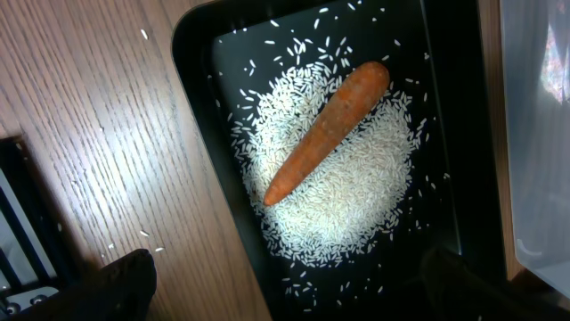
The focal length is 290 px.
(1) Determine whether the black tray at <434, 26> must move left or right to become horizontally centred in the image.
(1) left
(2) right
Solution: (1) left
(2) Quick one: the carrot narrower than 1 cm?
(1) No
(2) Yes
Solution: (1) No
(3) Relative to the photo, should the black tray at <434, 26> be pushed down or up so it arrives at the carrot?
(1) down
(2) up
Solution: (1) down
